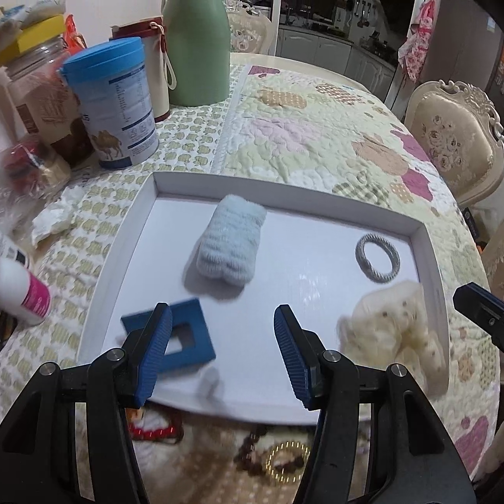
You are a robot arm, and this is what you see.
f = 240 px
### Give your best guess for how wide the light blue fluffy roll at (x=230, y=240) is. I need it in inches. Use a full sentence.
A grasp on the light blue fluffy roll at (x=230, y=240) requires a jaw opening of about 1.9 inches.

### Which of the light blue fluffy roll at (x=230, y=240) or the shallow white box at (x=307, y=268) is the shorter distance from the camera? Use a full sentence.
When the light blue fluffy roll at (x=230, y=240) and the shallow white box at (x=307, y=268) are compared by distance to the camera, the closer is the light blue fluffy roll.

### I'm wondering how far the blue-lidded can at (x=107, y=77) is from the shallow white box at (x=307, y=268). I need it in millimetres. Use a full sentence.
Going straight from the shallow white box at (x=307, y=268) to the blue-lidded can at (x=107, y=77) covers 297 millimetres.

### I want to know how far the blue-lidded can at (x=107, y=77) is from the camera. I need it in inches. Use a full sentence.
The camera is separated from the blue-lidded can at (x=107, y=77) by 7.4 inches.

